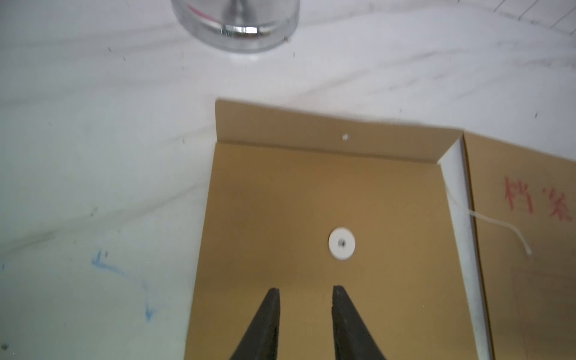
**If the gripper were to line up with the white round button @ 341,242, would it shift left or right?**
Going by the photo, right.

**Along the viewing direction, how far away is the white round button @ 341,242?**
17.9 cm or so.

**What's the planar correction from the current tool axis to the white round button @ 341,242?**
Move the gripper 3.8 cm right and 3.8 cm down.

